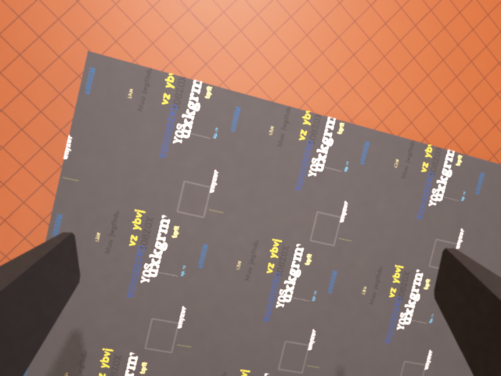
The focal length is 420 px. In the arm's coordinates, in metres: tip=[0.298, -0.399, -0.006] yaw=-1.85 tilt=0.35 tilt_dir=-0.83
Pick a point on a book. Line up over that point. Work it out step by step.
Book: pixel (254, 236)
Where the gripper would land: (230, 227)
Gap right in the image ≈ 0.011 m
Gap up in the image ≈ -0.004 m
Image right, in the arm's axes = (cos(yaw), sin(yaw)) = (cos(-1.85), sin(-1.85)) = (-0.276, -0.961)
Image up, in the arm's axes = (-sin(yaw), cos(yaw)) = (0.961, -0.276)
Move = gap right × image right + gap up × image up = 0.011 × (-0.276, -0.961) + (-0.004) × (0.961, -0.276) = (-0.007, -0.009) m
Goal = tip + move = (0.298, -0.399) + (-0.007, -0.009) = (0.291, -0.408) m
Length of the move = √((-0.007)² + (-0.009)²) = 0.011 m
Lined up already (within 0.02 m)? 0.011 < 0.02, so yes
